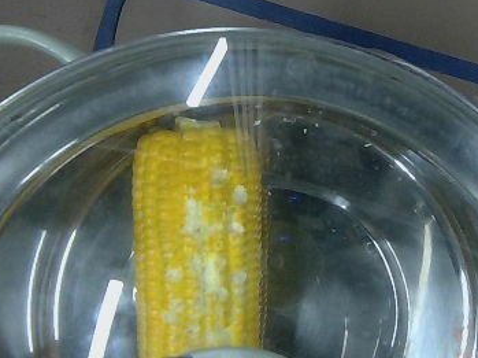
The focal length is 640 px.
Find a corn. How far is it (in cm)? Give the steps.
Position in the image: (196, 169)
Edge pixels: (134, 246), (260, 246)
Apparent size = 260 - 134 = 126 px
Real size ≈ 4.4 cm
Distance from the camera = focal length × real size / apparent size = 640 × 4.4 / 126 = 22.3 cm
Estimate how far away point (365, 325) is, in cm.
30.0
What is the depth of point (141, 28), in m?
0.327
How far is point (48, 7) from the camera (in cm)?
32.4
